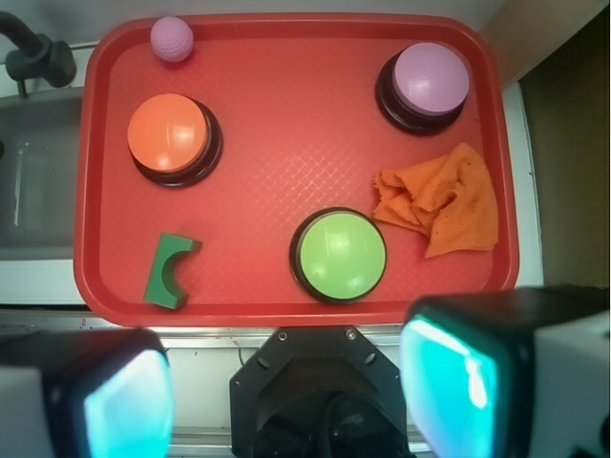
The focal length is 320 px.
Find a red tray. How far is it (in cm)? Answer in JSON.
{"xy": [284, 80], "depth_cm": 30.2}
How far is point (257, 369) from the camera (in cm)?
26.7
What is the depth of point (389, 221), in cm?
28.4
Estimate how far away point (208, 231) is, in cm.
29.1
